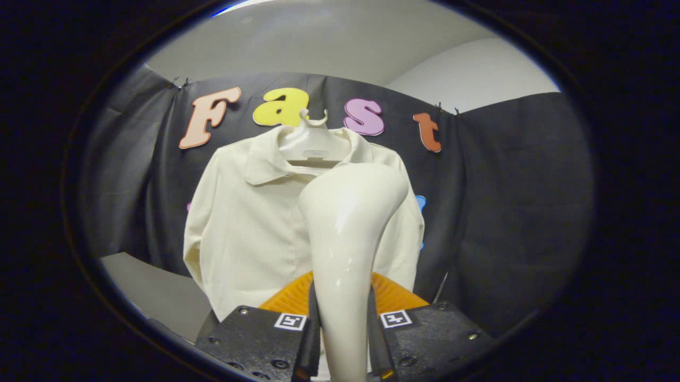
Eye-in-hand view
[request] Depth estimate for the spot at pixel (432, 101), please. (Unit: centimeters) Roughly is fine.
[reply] 119 centimeters.
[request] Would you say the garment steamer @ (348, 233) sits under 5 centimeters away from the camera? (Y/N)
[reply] N.
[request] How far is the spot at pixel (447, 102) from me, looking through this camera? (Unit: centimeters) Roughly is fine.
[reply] 105 centimeters.
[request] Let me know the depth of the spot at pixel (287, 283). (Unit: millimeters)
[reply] 232 millimeters.
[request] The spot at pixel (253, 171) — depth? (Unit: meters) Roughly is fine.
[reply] 0.25 meters.
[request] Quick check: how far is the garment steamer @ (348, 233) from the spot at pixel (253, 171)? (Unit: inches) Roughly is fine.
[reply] 8 inches.
